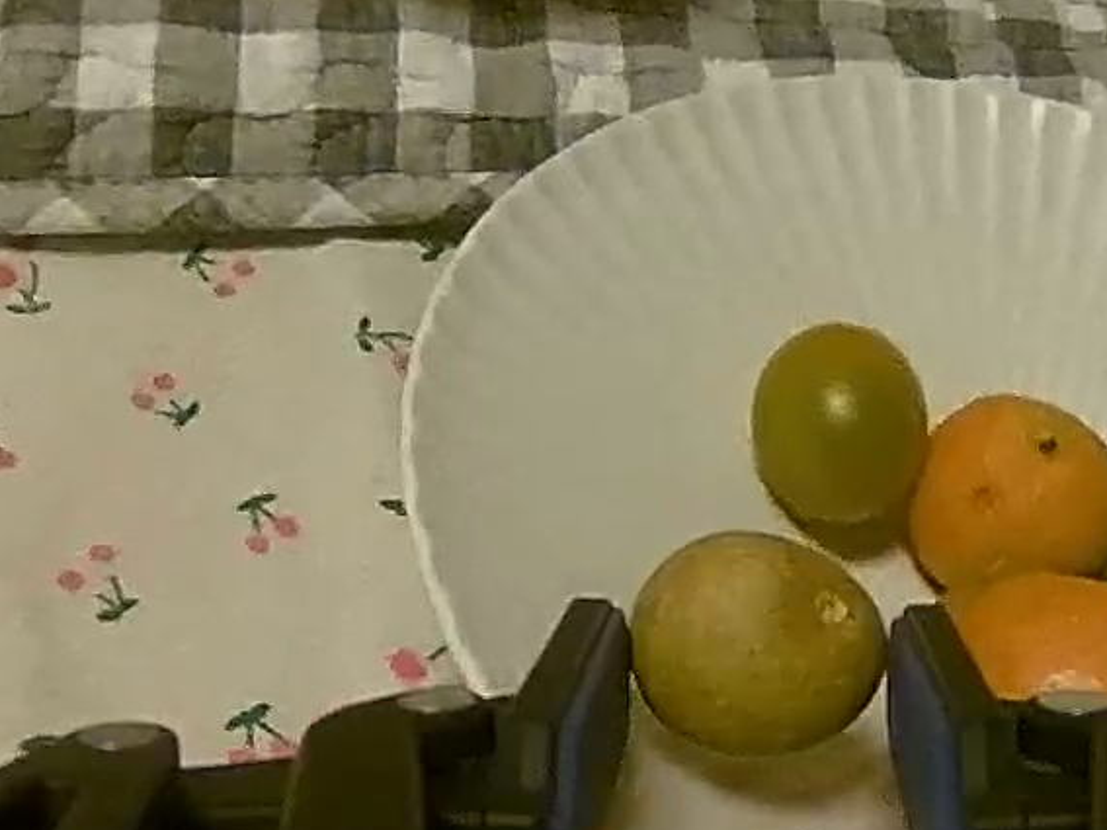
### If the robot picked up the olive-green round fruit seen at x=840, y=424, would it need to carry it left or right to reach the orange mandarin?
right

### Would a robot that picked up the olive-green round fruit seen at x=840, y=424 and carried it to the round yellow-green fruit seen at x=756, y=639 need to move it farther from the camera or closer to the camera?
closer

### where is the round yellow-green fruit seen at x=756, y=639 relative to the orange mandarin seen at x=1016, y=493 in camera left/right, up/down, forward/back terms? Answer in cm. Use signs: + is right and up and forward.
-4.0, -0.5, -7.6

### On screen, is the round yellow-green fruit seen at x=756, y=639 positioned down or up compared with the olive-green round fruit seen at x=840, y=424?
down

### Is the olive-green round fruit seen at x=840, y=424 thinner than 6 centimetres in width?
Yes

